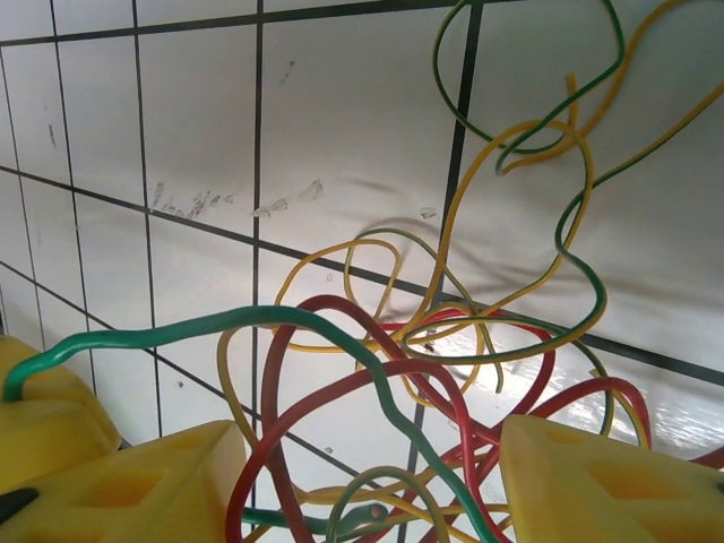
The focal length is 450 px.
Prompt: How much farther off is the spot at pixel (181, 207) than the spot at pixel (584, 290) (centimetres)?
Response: 11.5

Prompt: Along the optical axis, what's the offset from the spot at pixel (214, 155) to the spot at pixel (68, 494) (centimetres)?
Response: -16.4

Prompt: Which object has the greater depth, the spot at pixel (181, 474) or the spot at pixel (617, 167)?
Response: spot at pixel (617, 167)

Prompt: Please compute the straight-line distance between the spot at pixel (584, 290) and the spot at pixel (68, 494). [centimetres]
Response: 13.7

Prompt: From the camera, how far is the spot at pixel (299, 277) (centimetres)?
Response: 21.0

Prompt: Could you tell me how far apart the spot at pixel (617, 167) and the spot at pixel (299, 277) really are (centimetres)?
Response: 13.5

